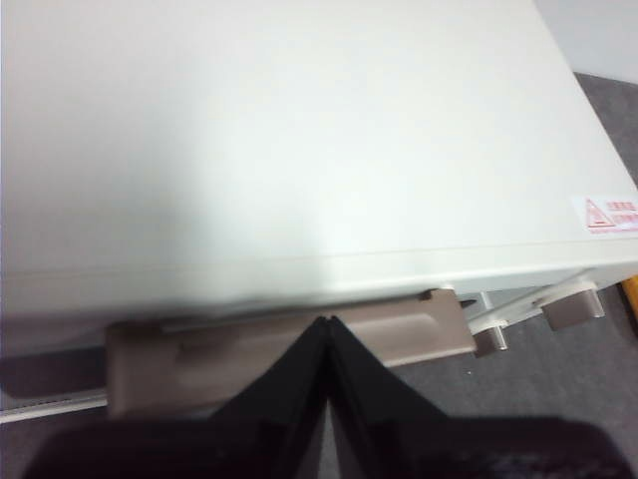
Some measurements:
**Question:** the depth at the handle at pixel column 231, row 358? Report lengths in inches.
**Answer:** 5.8

**Question:** Estimate the distance from the camera to point column 361, row 44. Report lengths in inches.
**Answer:** 9.2

**Question:** For point column 553, row 264 and point column 461, row 71, whose distance to the camera is larger?
**Answer:** point column 461, row 71

**Question:** What's the camera depth reading for point column 130, row 211? Report lengths in inches.
**Answer:** 5.8

**Question:** Is distance camera to point column 572, row 371 smaller than 40 inches?
**Answer:** yes

**Question:** Estimate the distance from the camera to point column 406, row 317. Report lengths in inches.
**Answer:** 7.2

